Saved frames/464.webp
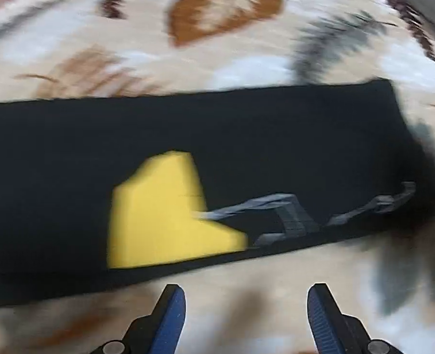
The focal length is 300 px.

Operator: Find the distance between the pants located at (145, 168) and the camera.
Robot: 6.4 inches
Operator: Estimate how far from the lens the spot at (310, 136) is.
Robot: 6.9 inches
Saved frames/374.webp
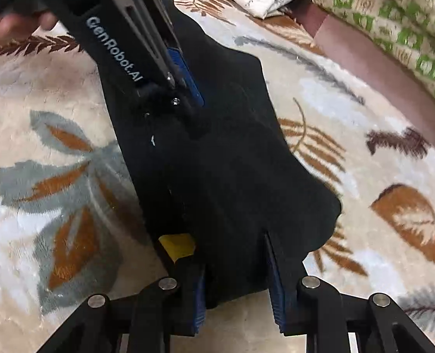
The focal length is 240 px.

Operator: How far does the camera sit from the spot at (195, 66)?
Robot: 8.3 inches
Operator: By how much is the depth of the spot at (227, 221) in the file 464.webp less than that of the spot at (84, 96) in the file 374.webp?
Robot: 1.2 inches
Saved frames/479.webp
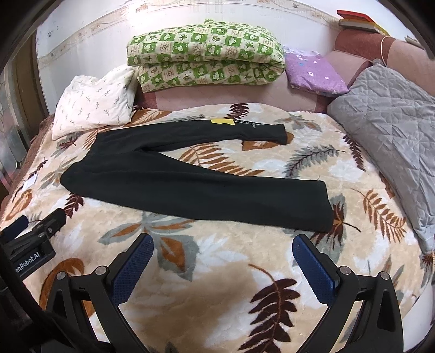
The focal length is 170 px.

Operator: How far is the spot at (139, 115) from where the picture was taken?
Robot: 19.5 inches
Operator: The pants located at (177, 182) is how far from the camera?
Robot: 10.8 inches
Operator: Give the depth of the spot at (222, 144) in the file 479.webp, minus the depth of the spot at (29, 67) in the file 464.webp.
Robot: 5.9 inches
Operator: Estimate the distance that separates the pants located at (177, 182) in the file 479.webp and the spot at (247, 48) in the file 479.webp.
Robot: 16.0 inches
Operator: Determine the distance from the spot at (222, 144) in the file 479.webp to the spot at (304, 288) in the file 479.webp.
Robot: 12.7 inches
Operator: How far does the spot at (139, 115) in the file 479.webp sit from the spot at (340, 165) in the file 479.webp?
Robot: 24.8 inches
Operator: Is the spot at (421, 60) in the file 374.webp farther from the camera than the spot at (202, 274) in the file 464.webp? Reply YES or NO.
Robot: YES
